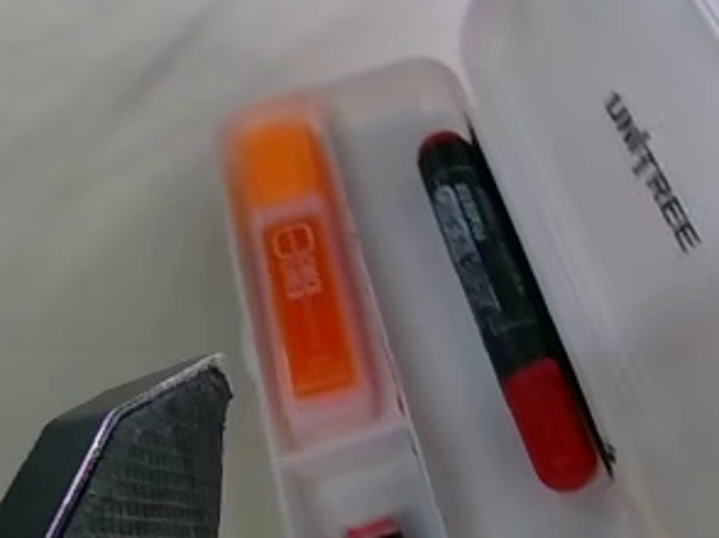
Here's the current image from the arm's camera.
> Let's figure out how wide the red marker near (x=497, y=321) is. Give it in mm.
Around 19 millimeters
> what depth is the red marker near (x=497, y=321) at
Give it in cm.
Around 26.9 centimeters
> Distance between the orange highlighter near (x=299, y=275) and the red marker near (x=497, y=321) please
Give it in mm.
Around 60 millimeters
